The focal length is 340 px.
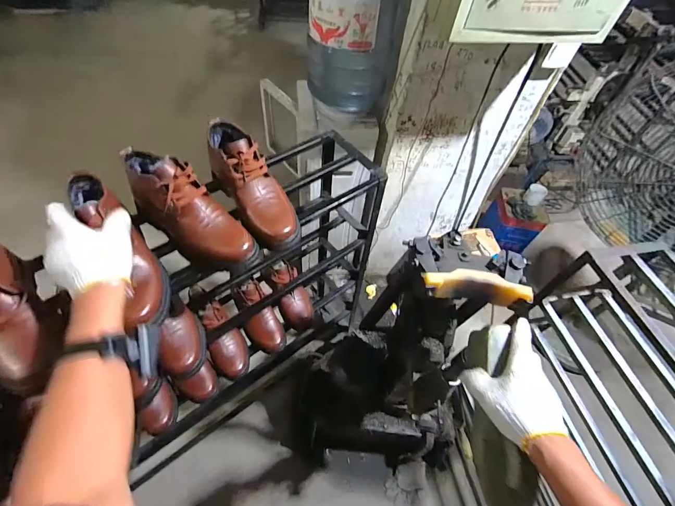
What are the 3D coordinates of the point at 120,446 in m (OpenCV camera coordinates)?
(-0.239, 0.213, 0.370)

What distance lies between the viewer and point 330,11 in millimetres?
884

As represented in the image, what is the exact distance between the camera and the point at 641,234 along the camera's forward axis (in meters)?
1.393

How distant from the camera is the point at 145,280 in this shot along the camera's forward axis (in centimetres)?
54.3

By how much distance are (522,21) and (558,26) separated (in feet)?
0.324

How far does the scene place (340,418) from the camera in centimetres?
136.6

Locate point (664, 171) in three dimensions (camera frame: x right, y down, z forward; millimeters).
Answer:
(1208, -301, 1242)

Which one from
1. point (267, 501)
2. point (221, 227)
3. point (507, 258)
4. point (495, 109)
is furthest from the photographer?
point (267, 501)

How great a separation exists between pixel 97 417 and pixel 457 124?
119.2cm

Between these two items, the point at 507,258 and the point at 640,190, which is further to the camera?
the point at 640,190

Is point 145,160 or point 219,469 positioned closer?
point 145,160

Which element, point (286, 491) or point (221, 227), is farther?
point (286, 491)

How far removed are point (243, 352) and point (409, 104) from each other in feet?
2.949

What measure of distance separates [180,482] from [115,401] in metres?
1.119

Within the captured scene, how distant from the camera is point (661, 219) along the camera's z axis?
1285mm

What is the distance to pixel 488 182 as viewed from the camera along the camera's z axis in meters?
1.417

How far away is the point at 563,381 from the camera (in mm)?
1068

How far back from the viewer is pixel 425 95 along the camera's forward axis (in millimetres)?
1012

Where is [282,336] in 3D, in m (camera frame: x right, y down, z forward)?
(-0.166, 0.250, 1.005)

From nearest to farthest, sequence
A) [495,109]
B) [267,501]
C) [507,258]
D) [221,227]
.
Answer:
[221,227] → [507,258] → [495,109] → [267,501]

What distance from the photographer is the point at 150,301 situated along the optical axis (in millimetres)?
539

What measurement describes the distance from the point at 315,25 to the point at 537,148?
204.8cm

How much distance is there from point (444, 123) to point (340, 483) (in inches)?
56.17
